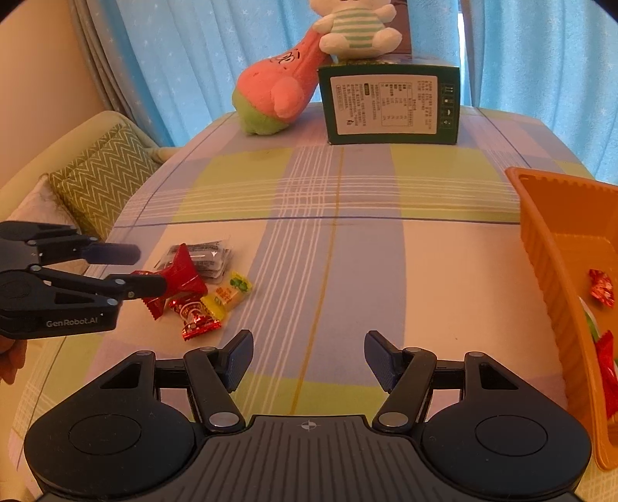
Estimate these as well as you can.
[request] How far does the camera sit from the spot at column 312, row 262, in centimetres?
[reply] Around 27.1 centimetres.
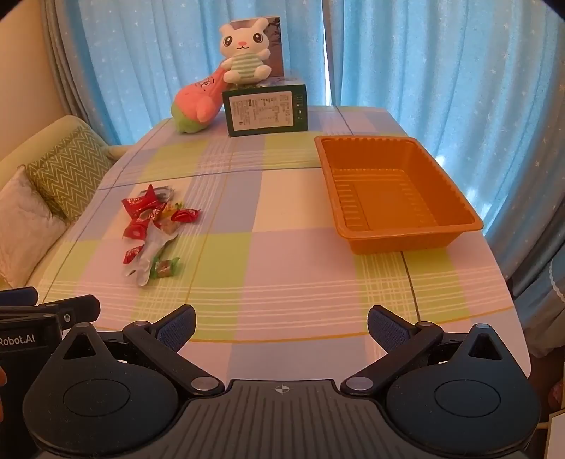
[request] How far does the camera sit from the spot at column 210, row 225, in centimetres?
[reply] Around 41.7 centimetres.
